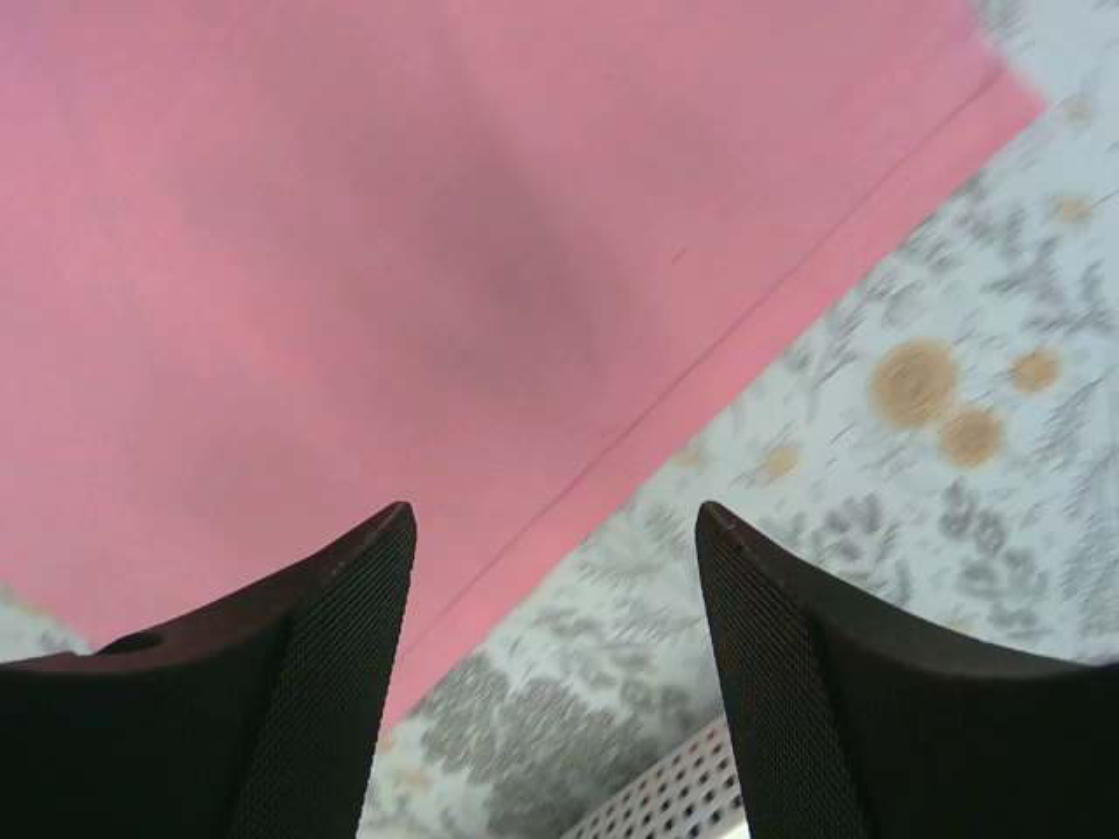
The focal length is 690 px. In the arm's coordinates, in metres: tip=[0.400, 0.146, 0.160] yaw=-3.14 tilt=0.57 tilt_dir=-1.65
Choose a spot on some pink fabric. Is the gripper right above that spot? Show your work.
Pink fabric: at (343, 257)
Going straight down, the gripper lands at: (540, 369)
Gap right in the image ~ -0.078 m
Gap up in the image ~ 0.047 m
Image right, in the arm's axes = (cos(yaw), sin(yaw)) = (cos(-3.14), sin(-3.14)) = (-1.000, -0.002)
Image up, in the arm's axes = (-sin(yaw), cos(yaw)) = (0.002, -1.000)
Move = gap right * image right + gap up * image up = -0.078 * (-1.000, -0.002) + 0.047 * (0.002, -1.000) = (0.078, -0.047) m
Target = tip + move = (0.400, 0.146) + (0.078, -0.047) = (0.478, 0.099) m
Length of the move = sqrt(0.078**2 + (-0.047)**2) = 0.091 m
Lined up (within 0.02 m)? 0.091 >= 0.02, so no
